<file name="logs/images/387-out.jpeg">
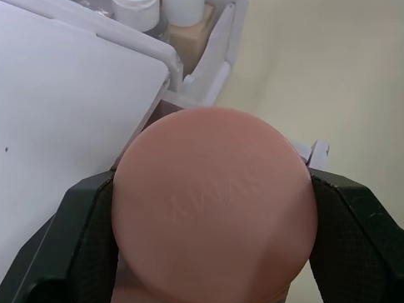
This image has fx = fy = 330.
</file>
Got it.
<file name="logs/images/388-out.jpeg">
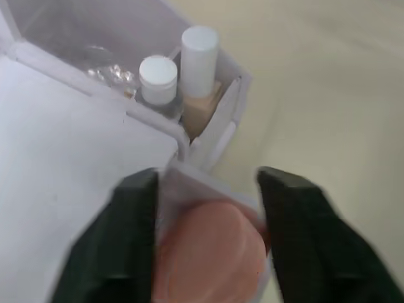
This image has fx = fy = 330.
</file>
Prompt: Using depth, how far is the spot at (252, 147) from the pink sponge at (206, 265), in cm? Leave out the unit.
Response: 18.9

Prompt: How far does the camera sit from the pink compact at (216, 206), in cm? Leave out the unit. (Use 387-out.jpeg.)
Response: 8.0

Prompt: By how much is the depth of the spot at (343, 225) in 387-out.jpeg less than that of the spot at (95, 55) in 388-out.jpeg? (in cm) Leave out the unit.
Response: 23.3

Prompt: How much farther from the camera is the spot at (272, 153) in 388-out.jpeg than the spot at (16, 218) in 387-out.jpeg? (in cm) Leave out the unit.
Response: 22.0

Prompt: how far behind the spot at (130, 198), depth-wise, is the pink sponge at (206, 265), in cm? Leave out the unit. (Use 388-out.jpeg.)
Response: 6.7

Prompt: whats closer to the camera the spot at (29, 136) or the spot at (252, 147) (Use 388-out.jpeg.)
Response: spot at (29, 136)

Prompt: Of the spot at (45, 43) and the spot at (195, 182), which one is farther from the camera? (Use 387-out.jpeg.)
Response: spot at (45, 43)

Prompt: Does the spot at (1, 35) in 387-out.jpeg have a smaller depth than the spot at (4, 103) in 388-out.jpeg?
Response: yes

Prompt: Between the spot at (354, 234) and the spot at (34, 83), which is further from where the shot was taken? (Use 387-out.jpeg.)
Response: spot at (34, 83)

